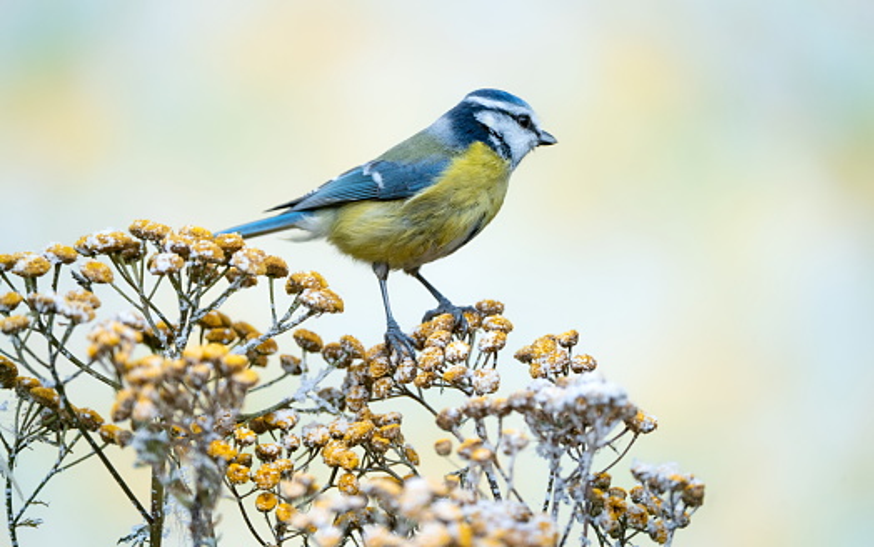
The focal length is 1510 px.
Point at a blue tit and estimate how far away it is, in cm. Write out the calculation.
Position in the image: (421, 195)
Edges: (224, 232), (537, 122)
Size in the image = √((537 - 224)² + (232 - 122)²) = 332 px
Real size ≈ 10.2 cm
Depth = focal length · real size / size in the image = 1510 · 10.2 / 332 = 46.4 cm
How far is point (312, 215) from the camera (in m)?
0.471
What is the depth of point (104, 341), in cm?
29.5
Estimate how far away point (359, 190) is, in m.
0.463
